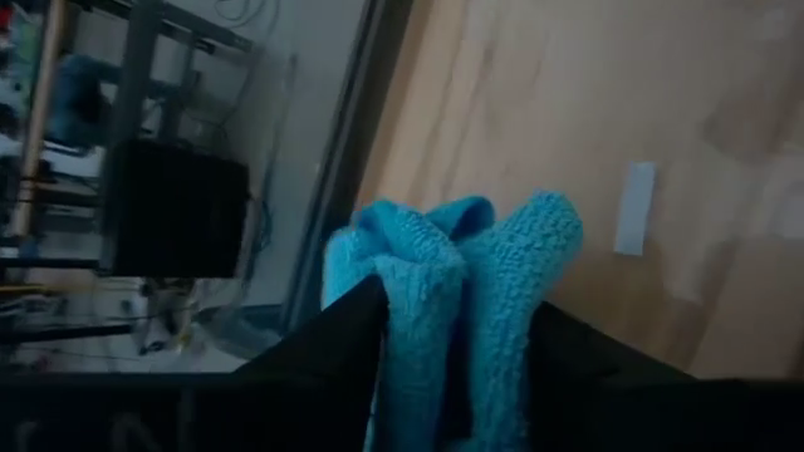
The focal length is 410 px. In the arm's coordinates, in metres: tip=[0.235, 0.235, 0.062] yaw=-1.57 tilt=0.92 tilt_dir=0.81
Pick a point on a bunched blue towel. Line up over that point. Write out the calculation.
Bunched blue towel: at (459, 301)
Going straight down, the gripper lands at: (555, 308)
Gap right in the image ≈ 0.019 m, ignoring height (the point only appears left of the landing spot because of the viewpoint)
Gap up in the image ≈ -0.002 m
Image right, in the arm's axes = (cos(yaw), sin(yaw)) = (cos(-1.57), sin(-1.57)) = (0.001, -1.000)
Image up, in the arm's axes = (-sin(yaw), cos(yaw)) = (1.000, 0.001)
Move = gap right · image right + gap up · image up = 0.019 · (0.001, -1.000) + (-0.002) · (1.000, 0.001) = (-0.002, -0.019) m
New position = tip + move = (0.235, 0.235) + (-0.002, -0.019) = (0.233, 0.216) m
Length of the move = √((-0.002)² + (-0.019)²) = 0.019 m
Already lined up (within 0.02 m)? 0.019 < 0.02, so yes
